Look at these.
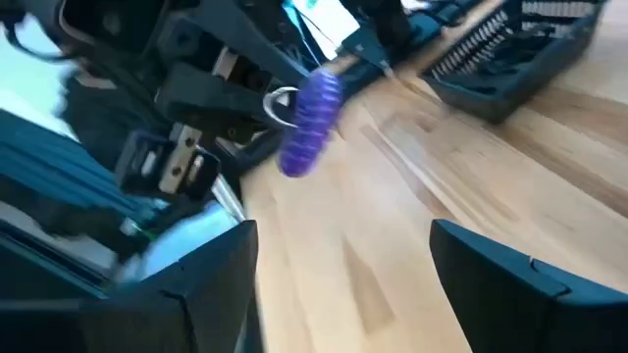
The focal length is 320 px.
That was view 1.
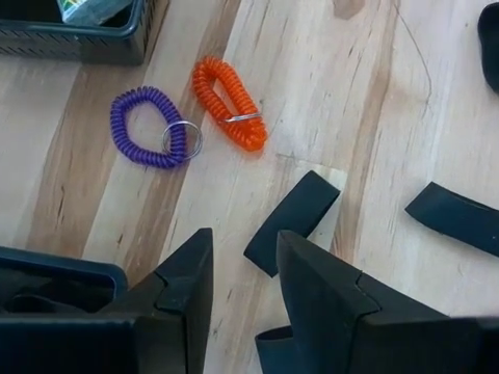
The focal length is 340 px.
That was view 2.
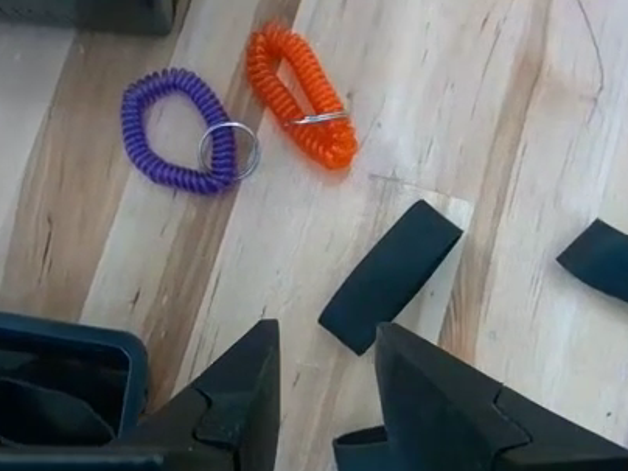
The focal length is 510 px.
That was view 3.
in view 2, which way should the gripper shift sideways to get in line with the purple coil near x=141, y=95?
left
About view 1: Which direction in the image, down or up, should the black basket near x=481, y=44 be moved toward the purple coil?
down
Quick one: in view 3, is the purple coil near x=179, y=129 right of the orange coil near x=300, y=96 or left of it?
left
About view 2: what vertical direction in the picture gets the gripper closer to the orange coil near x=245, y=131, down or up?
up
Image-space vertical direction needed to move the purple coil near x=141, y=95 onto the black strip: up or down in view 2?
down
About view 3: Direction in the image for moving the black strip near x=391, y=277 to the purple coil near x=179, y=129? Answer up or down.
up
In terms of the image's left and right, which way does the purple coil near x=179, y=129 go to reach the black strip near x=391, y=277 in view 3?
right
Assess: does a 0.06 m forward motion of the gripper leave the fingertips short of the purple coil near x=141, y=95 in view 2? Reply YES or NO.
YES
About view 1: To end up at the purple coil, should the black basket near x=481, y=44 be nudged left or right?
left
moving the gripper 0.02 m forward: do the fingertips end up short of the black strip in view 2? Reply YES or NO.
YES
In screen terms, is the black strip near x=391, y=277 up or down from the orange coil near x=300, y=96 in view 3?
down
